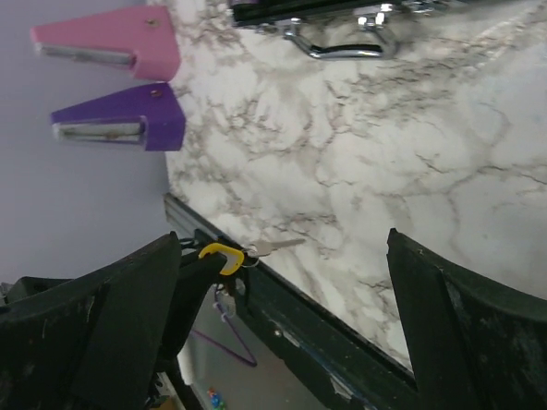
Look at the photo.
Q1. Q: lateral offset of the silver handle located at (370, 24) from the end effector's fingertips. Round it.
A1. right 6 cm

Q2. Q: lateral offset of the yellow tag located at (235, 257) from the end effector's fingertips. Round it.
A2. left 4 cm

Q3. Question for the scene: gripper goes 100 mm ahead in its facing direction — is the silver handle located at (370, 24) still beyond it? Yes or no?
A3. yes

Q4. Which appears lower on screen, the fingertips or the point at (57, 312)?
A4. the point at (57, 312)

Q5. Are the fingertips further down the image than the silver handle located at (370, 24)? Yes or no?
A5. yes

